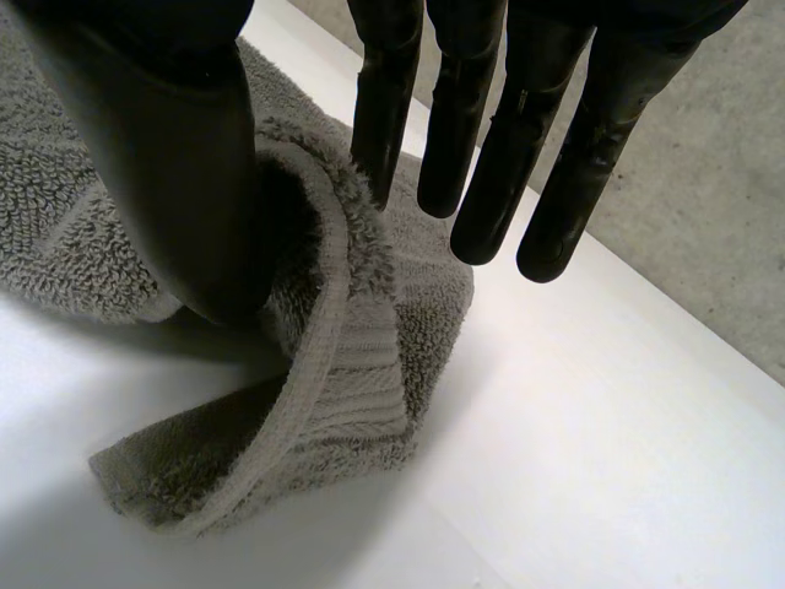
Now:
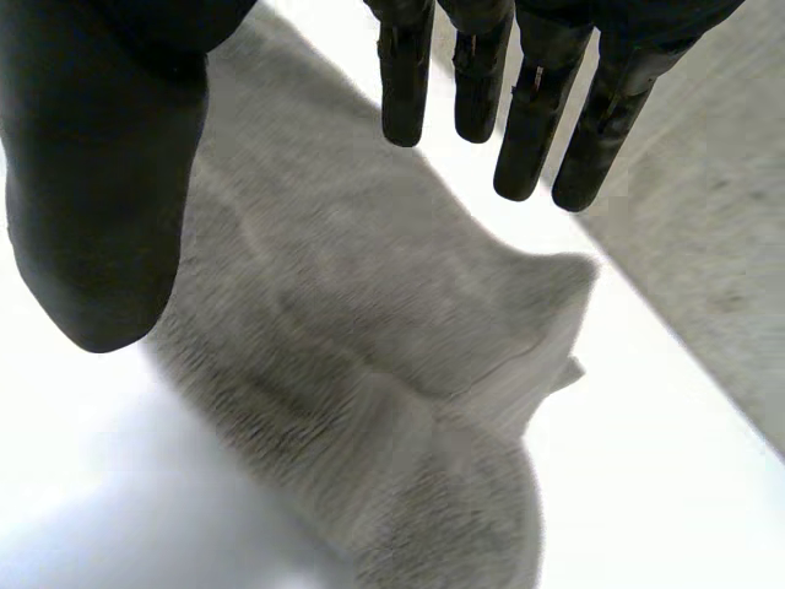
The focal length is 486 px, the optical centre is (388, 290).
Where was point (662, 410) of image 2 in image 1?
[585, 281]
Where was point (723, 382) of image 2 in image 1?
[625, 255]
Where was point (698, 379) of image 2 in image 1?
[605, 256]
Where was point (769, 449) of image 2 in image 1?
[673, 303]
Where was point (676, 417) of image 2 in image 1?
[598, 286]
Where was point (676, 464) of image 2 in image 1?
[610, 321]
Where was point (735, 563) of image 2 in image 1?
[676, 389]
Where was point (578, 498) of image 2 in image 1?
[539, 356]
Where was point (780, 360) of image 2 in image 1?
[667, 222]
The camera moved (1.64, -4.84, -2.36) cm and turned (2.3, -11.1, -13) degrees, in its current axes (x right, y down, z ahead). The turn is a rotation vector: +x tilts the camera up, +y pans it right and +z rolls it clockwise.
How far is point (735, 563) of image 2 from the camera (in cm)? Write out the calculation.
Match in image 1: (676, 389)
Lens distortion: small
Corrected for the turn = (676, 389) rotated by (-2.3, 11.1, 13) degrees = (787, 510)
Shift in y = 510 - 563 = -53 px
Pixels from centre = 510 - 290 = 220 px
Depth = (focal length * move down - pixels from centre * move ahead) / shift = (486 * (-4.84) - 220 * (-2.36)) / (-53) = (-2352.24 - (-519.2)) / (-53) = -1833.04 / (-53) = 34.6 cm
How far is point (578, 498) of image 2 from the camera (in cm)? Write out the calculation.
Match in image 1: (539, 356)
Lens distortion: small
Corrected for the turn = (539, 356) rotated by (-2.3, 11.1, 13) degrees = (628, 429)
Shift in y = 429 - 498 = -69 px
Pixels from centre = 429 - 290 = 139 px
Depth = (focal length * move down - pixels from centre * move ahead) / shift = (486 * (-4.84) - 139 * (-2.36)) / (-69) = (-2352.24 - (-328.04)) / (-69) = -2024.2 / (-69) = 29.3 cm
